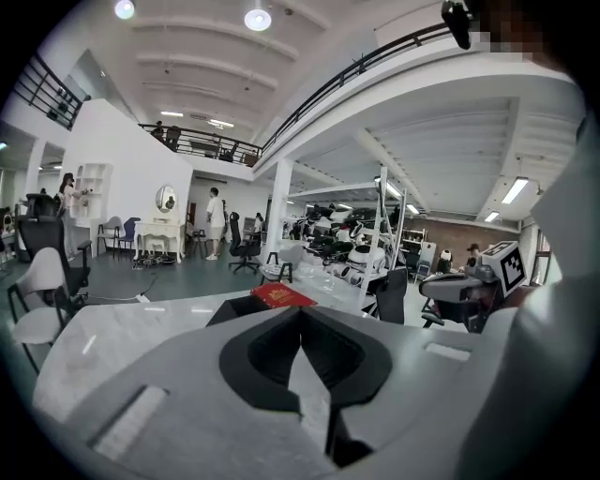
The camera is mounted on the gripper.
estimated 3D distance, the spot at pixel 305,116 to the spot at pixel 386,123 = 1.2 m
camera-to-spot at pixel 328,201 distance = 2.5 m
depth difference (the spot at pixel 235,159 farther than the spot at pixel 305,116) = 3.0 m
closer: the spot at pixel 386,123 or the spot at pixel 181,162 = the spot at pixel 386,123
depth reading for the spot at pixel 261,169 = 4.0 m
